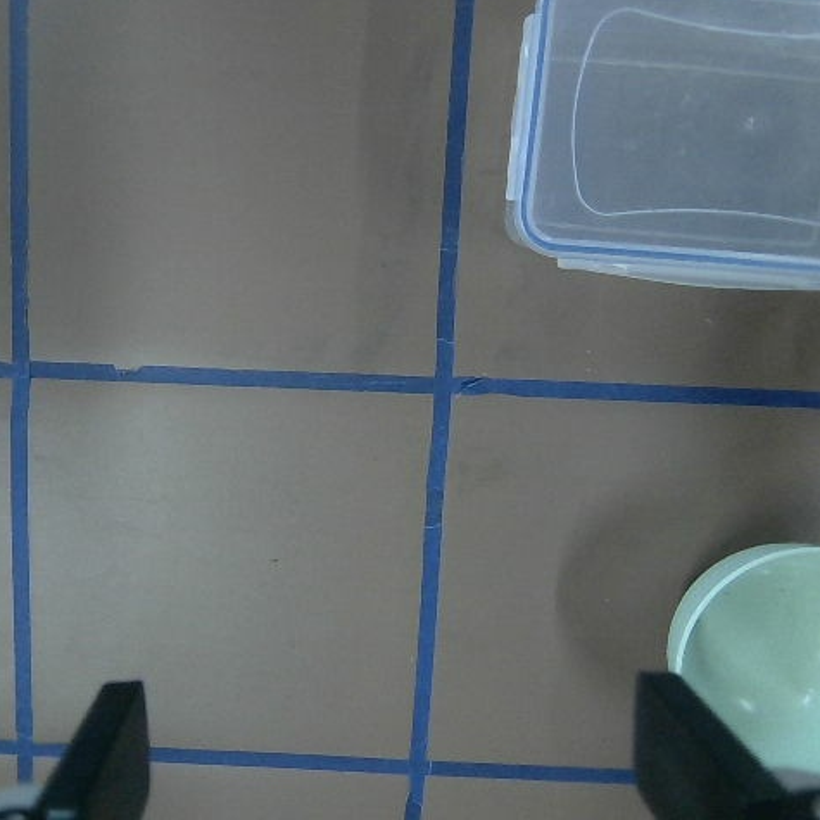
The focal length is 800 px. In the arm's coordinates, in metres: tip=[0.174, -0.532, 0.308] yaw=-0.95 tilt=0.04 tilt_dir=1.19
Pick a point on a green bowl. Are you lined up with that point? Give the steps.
Green bowl: at (781, 662)
Going straight down, the gripper lands at: (359, 461)
Gap right in the picture: about 0.250 m
Gap up in the picture: about -0.126 m
Picture right, in the arm's axes = (cos(yaw), sin(yaw)) = (cos(-0.95), sin(-0.95)) = (0.582, -0.813)
Picture up, in the arm's axes = (-sin(yaw), cos(yaw)) = (0.813, 0.582)
Move = gap right * picture right + gap up * picture up = 0.250 * (0.582, -0.813) + (-0.126) * (0.813, 0.582) = (0.043, -0.277) m
Target = tip + move = (0.174, -0.532) + (0.043, -0.277) = (0.217, -0.809) m
Length of the move = sqrt(0.043^2 + (-0.277)^2) = 0.280 m
Lined up (within 0.02 m)? 0.280 >= 0.02, so no
